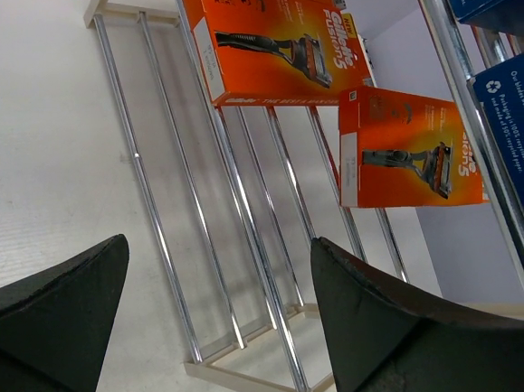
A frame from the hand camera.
(1) To protect a centred gripper from the orange box at column 406, row 150, on which side should a bumper pad go, right or left?
Solution: Right
(2) To move the orange box at column 406, row 150 closer to the middle of the picture, which way would it have to go, right or left?
Solution: Left
